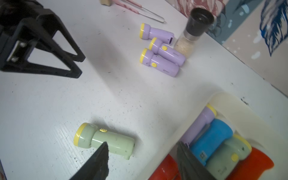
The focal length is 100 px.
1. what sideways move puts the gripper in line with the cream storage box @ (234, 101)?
8.5 in to the right
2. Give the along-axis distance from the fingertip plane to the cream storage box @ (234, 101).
5.6 in
